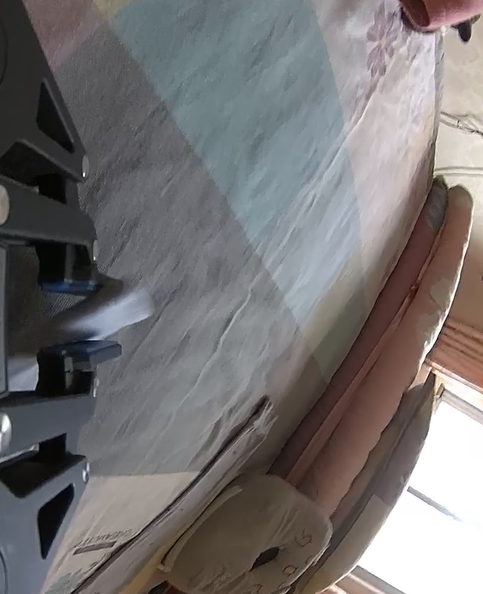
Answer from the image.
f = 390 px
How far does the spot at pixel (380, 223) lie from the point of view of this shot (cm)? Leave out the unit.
63.6

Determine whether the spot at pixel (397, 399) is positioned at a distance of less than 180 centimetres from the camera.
Yes.

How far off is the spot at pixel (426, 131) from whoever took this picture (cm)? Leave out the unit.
68.7

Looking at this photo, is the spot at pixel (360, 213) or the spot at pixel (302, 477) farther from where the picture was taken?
spot at pixel (302, 477)

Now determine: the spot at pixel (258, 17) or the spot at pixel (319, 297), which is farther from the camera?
spot at pixel (319, 297)

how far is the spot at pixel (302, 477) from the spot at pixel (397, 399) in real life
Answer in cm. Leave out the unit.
28.7

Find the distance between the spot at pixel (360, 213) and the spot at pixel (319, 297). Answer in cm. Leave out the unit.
13.3

